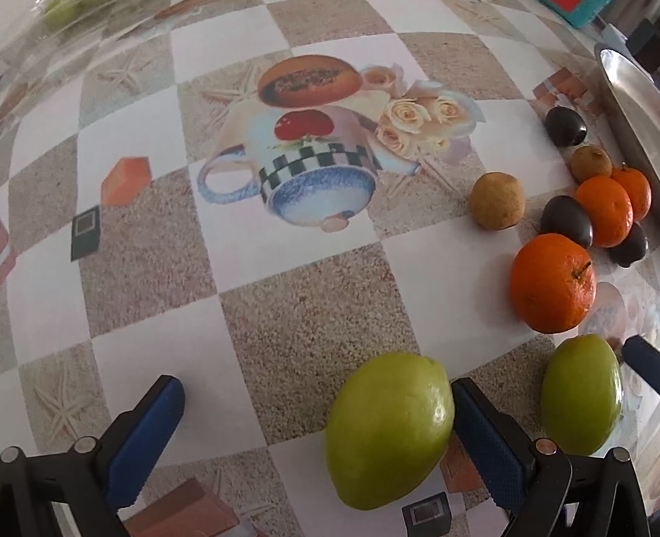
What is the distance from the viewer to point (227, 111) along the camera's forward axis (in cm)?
12.4

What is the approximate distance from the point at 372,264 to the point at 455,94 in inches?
3.97

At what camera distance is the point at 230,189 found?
11.8 cm

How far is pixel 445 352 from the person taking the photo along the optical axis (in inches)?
4.31

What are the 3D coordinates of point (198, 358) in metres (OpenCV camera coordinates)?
(-0.048, 0.032, 0.104)

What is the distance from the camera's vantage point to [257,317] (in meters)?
0.11

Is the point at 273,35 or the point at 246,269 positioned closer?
the point at 246,269

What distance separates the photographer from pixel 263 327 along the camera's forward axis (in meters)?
0.11

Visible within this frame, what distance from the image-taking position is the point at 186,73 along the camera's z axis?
12.8cm

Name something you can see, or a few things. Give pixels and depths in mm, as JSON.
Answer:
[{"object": "green fruit", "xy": [389, 432], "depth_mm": 74}]

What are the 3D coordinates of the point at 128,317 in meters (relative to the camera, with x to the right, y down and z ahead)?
(-0.079, 0.018, 0.105)

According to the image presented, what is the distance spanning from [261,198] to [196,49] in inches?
4.22

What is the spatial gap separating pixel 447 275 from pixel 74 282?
0.16 metres

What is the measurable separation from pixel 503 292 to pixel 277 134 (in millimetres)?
114

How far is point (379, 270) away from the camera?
0.375ft

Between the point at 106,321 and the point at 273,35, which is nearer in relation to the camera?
the point at 106,321

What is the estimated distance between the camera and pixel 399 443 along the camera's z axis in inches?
2.88
